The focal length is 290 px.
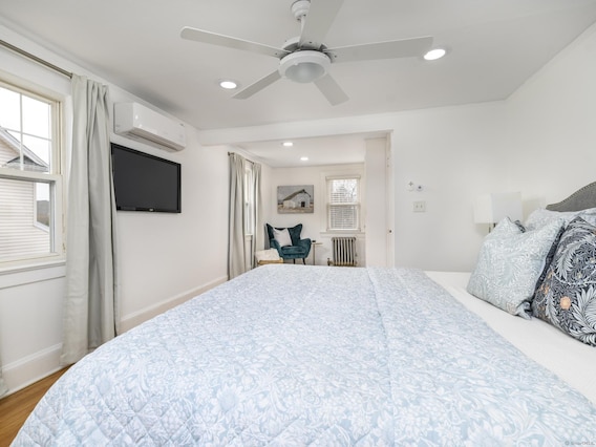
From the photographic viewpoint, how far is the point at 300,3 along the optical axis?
5.05ft

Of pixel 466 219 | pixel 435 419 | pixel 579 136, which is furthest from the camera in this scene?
pixel 466 219

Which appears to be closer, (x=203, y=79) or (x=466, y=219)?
(x=203, y=79)

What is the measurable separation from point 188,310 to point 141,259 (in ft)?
6.47

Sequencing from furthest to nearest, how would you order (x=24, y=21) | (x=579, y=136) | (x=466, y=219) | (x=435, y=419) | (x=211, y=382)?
(x=466, y=219), (x=579, y=136), (x=24, y=21), (x=211, y=382), (x=435, y=419)

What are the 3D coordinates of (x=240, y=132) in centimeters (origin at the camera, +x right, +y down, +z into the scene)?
(-75, -118, 368)

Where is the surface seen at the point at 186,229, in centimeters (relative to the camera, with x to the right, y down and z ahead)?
(-142, 7, 355)

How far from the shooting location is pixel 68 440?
711 mm

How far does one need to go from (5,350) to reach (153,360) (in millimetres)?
1791

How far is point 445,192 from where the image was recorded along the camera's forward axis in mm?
3165

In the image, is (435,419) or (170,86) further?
(170,86)

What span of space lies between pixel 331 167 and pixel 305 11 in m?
4.80

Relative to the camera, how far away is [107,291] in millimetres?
2243

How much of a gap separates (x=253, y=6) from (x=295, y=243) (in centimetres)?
475

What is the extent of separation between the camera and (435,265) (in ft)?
10.4

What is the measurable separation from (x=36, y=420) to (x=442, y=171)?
3498mm

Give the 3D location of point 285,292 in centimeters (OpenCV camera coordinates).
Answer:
(-7, 38, 156)

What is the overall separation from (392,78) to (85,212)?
2.71 m

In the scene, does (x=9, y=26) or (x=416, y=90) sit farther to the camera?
(x=416, y=90)

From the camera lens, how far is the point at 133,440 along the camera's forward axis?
70 centimetres

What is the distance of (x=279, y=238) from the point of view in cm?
594

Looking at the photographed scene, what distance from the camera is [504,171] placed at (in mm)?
3055

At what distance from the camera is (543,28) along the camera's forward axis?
1.89 m
